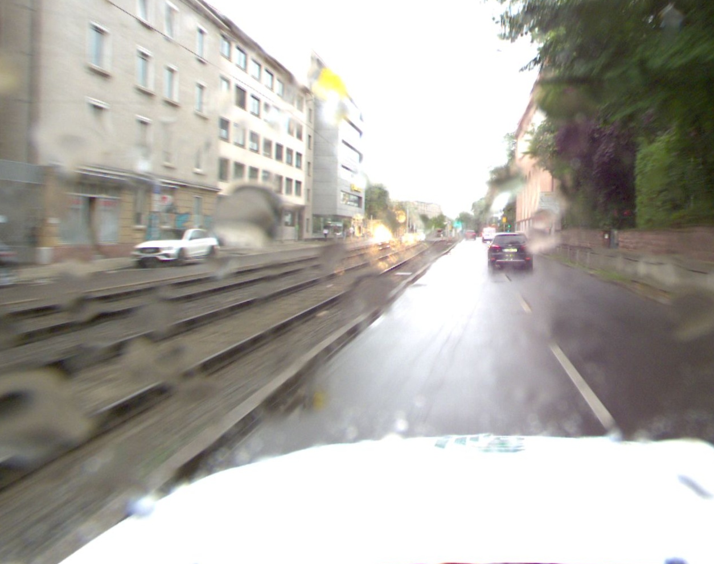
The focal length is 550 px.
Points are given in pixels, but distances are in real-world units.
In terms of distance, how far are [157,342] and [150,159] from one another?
24919 mm

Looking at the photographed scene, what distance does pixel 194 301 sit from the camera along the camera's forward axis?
12192 mm

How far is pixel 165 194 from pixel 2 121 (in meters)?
8.13

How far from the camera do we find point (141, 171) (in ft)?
99.0

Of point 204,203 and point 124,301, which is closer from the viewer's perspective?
point 124,301

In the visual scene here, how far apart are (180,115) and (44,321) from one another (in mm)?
25311

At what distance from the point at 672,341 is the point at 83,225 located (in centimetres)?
2542

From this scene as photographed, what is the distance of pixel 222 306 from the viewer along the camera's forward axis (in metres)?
10.4

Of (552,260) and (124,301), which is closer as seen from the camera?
(124,301)

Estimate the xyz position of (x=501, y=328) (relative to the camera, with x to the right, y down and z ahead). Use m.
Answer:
(2.25, 0.71, 8.29)

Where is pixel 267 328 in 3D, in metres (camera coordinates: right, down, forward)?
(-1.14, 0.61, 8.17)

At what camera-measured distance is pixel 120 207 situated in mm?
28680

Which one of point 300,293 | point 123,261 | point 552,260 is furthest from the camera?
point 123,261

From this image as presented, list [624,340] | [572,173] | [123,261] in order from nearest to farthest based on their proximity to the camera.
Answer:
[624,340], [123,261], [572,173]

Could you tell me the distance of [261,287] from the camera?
48.4 feet

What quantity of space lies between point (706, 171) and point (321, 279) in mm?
11636

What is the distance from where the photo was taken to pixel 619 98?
507 inches

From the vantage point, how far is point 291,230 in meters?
58.7

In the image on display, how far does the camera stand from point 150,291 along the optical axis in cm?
1407

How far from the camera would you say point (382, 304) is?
11.1m

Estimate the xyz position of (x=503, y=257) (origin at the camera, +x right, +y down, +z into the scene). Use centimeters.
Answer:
(564, -89, 2036)

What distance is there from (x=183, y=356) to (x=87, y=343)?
60.2 inches

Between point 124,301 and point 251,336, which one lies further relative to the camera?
point 124,301
